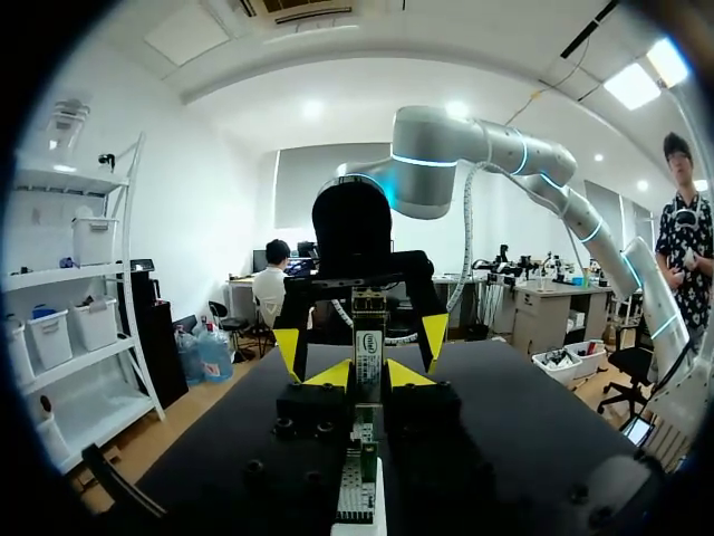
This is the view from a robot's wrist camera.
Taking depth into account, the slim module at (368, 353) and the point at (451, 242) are 306 cm apart.
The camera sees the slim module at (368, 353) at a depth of 10 cm.
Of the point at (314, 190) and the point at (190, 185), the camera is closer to the point at (190, 185).
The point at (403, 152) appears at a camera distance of 30 cm.
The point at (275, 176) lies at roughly 306 cm from the camera.
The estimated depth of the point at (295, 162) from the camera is 302 cm.
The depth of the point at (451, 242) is 293 cm.
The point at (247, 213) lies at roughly 290 cm from the camera.
